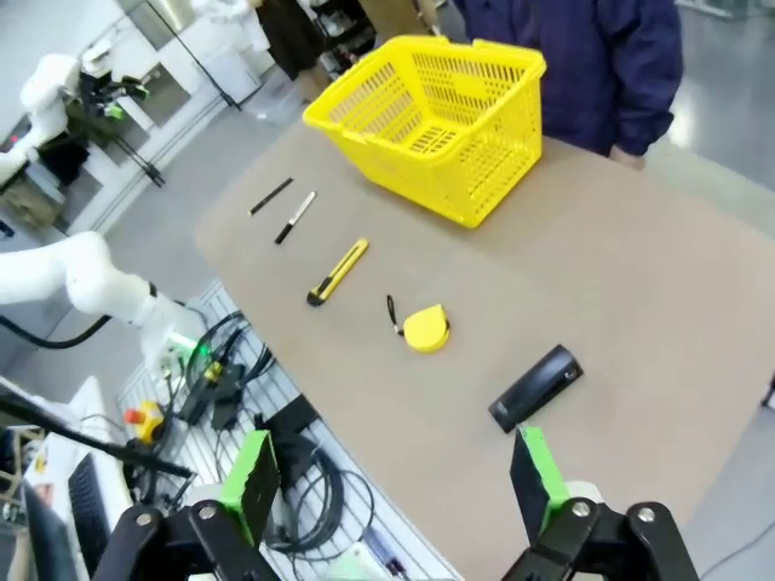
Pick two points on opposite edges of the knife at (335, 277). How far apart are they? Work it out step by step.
Physical size ≈ 14.5 cm
Edges: (310, 304), (369, 242)
Size in the image = sqrt((369 - 310)^2 + (304 - 242)^2) = 86 px
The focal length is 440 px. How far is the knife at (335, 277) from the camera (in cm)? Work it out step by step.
Distance = focal length * physical size / size in the image = 440 * 14.5 / 86 = 74.2 cm
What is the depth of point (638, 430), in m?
0.420
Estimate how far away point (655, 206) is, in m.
0.543
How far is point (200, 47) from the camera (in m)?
3.373
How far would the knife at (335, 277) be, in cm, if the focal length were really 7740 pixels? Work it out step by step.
Distance = focal length * physical size / size in the image = 7740 * 14.5 / 86 = 1305.0 cm
